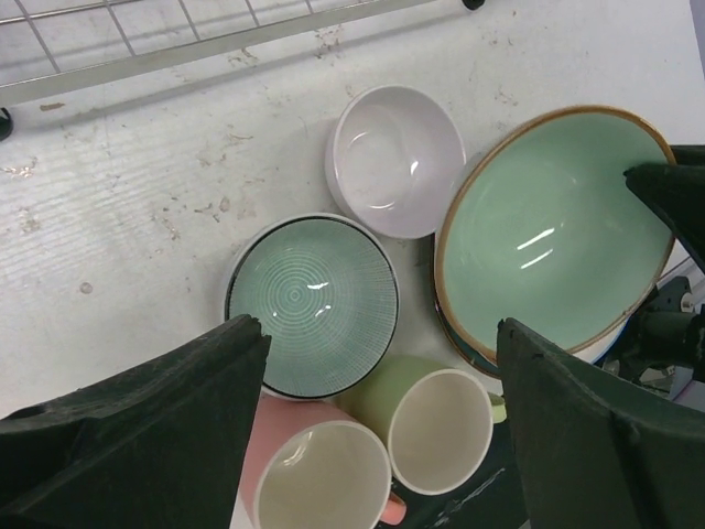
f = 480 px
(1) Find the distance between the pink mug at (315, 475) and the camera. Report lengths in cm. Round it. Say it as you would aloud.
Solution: thirty-two centimetres
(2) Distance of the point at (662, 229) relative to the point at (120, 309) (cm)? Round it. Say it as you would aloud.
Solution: thirty-one centimetres
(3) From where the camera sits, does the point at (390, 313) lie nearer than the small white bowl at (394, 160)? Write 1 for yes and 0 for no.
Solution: 1
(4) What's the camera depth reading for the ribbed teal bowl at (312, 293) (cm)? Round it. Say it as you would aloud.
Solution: thirty-three centimetres
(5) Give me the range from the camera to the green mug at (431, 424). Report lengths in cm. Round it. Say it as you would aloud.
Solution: thirty-four centimetres
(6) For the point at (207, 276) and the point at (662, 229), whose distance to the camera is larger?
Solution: the point at (207, 276)
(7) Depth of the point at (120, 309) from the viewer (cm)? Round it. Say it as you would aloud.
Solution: thirty-one centimetres
